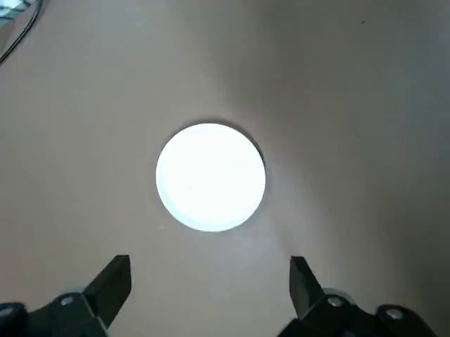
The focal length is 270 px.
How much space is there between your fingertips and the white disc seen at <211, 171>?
31.8 cm

